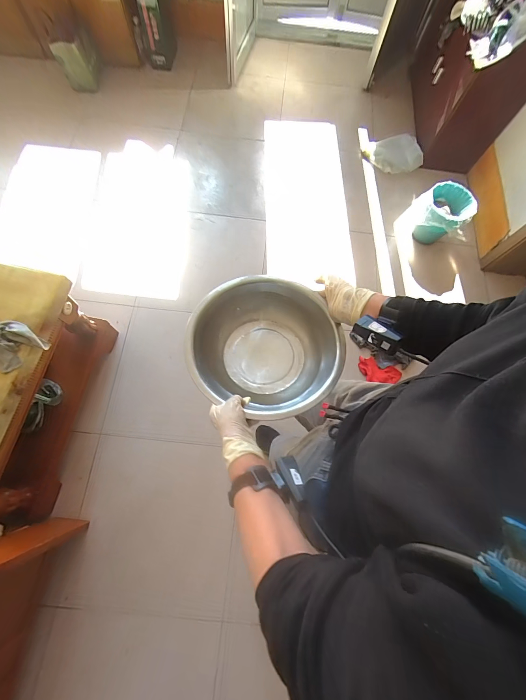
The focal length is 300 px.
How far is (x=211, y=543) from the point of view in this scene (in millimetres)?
1132

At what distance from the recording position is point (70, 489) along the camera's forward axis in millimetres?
1121

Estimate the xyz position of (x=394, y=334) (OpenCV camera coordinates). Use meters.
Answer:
(0.188, -0.022, 0.424)

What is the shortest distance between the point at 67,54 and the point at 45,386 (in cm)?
185.5

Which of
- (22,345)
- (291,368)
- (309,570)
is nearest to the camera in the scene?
(309,570)

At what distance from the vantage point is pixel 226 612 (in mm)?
1035

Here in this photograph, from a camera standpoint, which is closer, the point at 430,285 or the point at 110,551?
the point at 110,551

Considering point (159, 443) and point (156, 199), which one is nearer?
point (159, 443)

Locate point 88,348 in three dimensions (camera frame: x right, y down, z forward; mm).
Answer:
(-720, -6, 1221)

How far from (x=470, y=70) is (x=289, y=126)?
36.79 inches

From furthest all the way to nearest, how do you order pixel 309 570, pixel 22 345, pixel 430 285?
pixel 430 285, pixel 22 345, pixel 309 570

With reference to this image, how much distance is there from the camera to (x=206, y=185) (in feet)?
5.386

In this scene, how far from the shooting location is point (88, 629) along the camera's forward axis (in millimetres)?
998

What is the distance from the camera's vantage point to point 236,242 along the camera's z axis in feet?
5.076

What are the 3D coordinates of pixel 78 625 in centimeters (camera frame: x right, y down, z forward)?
(-62.4, 93.3, 100.0)

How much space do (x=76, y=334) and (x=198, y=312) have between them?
32.40 inches

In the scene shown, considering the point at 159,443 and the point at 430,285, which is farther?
the point at 430,285

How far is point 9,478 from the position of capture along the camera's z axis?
1.000 m

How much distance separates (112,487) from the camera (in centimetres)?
115.5

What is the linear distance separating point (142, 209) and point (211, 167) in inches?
17.86

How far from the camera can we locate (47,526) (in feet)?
3.246

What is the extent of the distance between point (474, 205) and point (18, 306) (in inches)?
73.46

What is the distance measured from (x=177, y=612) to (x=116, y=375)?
3.016ft
